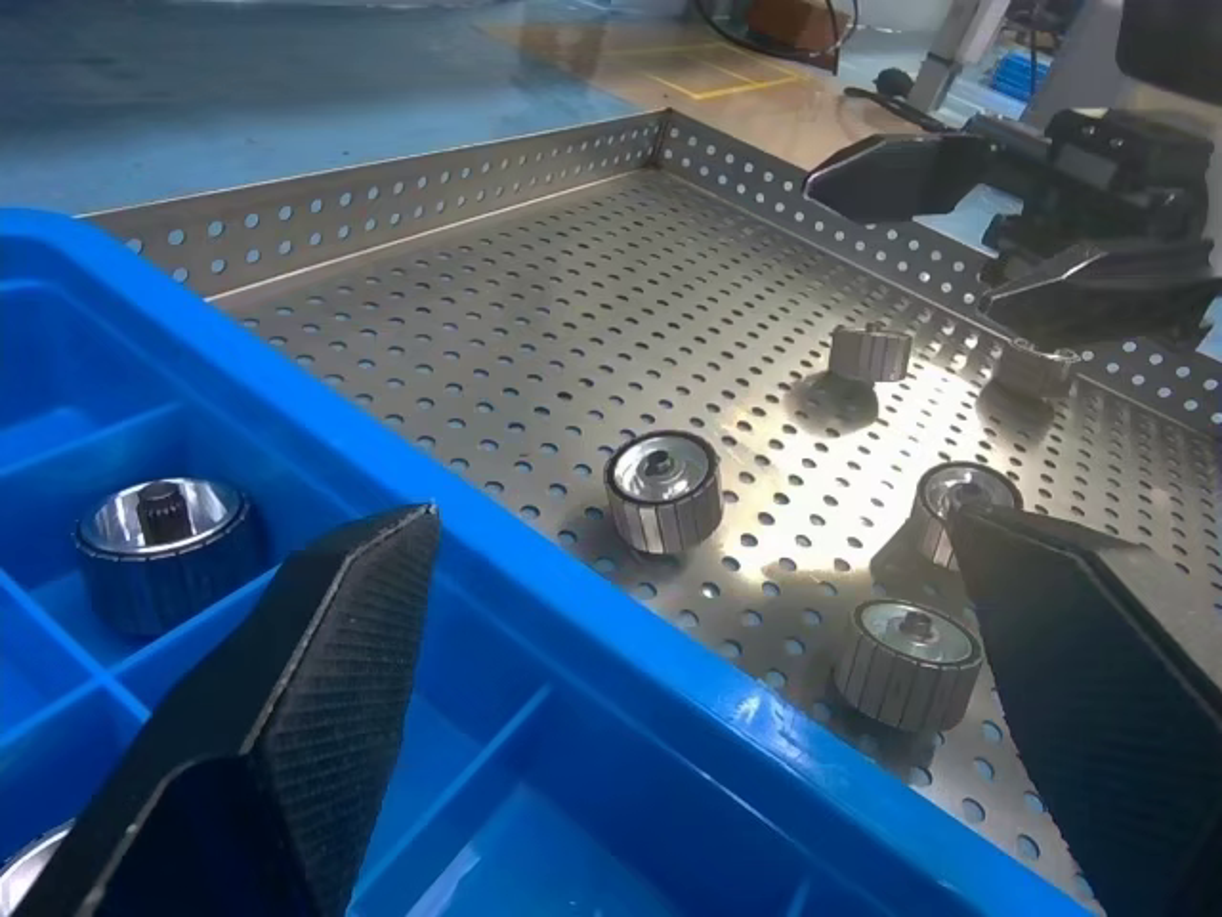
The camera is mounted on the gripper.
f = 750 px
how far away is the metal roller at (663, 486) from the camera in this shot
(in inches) 9
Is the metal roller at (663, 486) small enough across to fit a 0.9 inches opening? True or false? false
